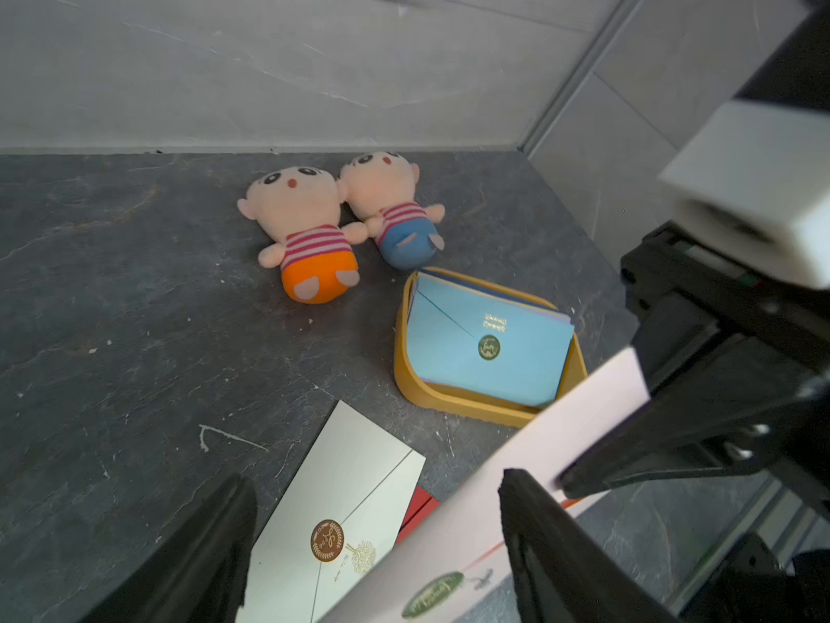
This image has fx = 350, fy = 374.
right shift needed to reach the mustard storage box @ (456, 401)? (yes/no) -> yes
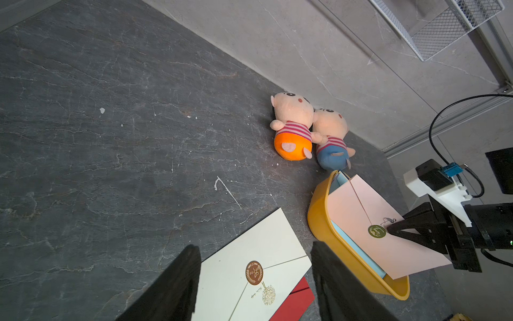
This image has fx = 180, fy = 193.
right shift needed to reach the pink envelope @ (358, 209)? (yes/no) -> yes
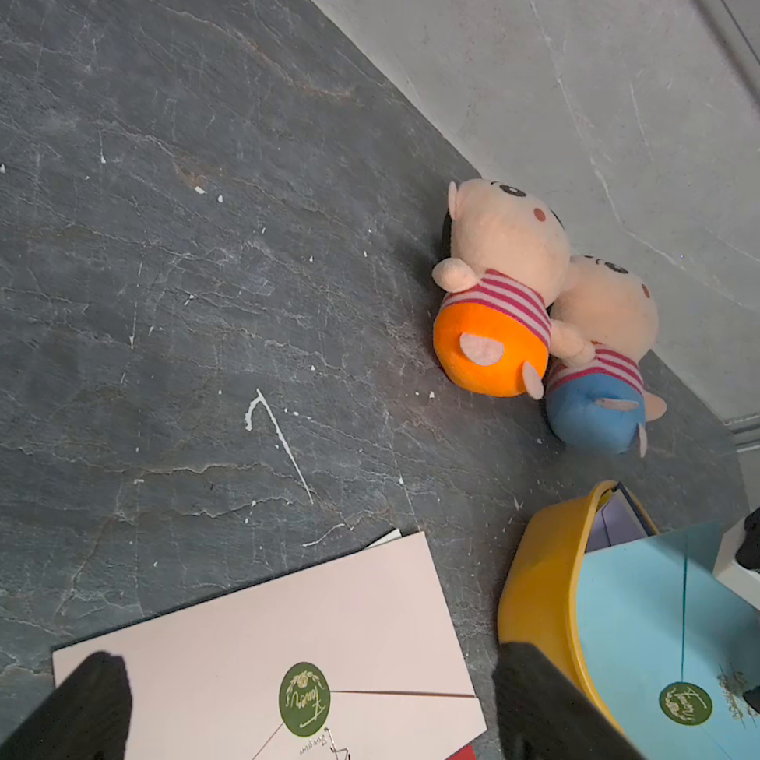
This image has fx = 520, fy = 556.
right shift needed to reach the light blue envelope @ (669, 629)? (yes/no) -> yes
